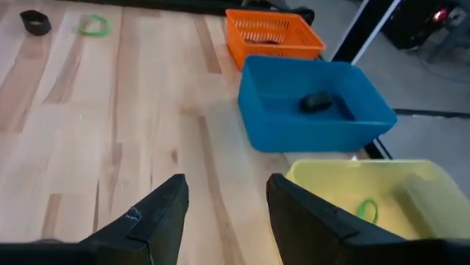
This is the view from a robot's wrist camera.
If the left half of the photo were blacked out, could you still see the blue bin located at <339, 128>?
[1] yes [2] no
[1]
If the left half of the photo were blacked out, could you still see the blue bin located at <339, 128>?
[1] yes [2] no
[1]
